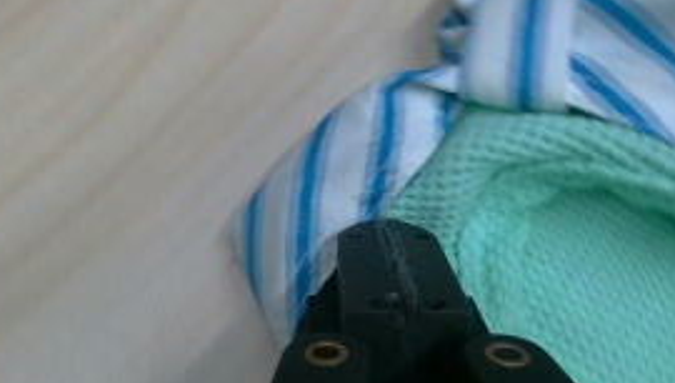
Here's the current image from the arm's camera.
A string stretched from the spot at pixel x=258, y=93 to the spot at pixel x=236, y=301 would measure 52 mm.
The spot at pixel x=236, y=301 appears at a camera distance of 114 mm.
The image puts the spot at pixel x=201, y=334 at a depth of 111 mm.
In the depth comparison of the spot at pixel x=171, y=351 and the spot at pixel x=258, y=93, the closer one is the spot at pixel x=171, y=351.
The range from the camera to the spot at pixel x=116, y=344 is 110 mm.
The straight-line distance between the spot at pixel x=171, y=351 and the spot at pixel x=138, y=264 is 21 mm.
The camera sees the spot at pixel x=138, y=264 at a depth of 117 mm.
Measured from the camera, the spot at pixel x=488, y=131 is 117 mm away.
